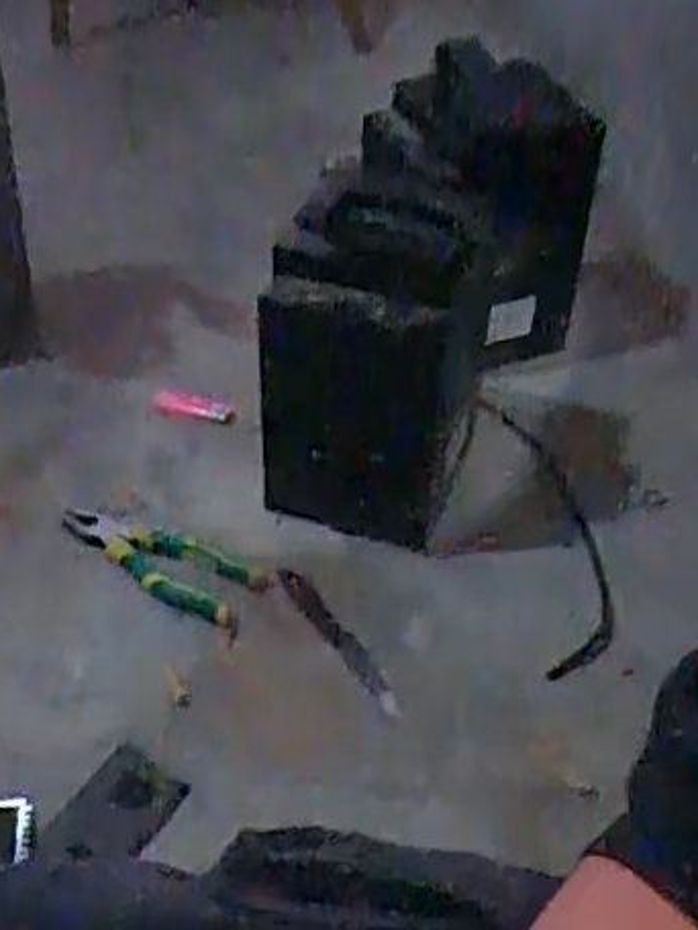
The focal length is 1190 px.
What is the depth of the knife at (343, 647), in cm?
99.9
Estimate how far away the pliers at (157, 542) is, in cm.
110.5
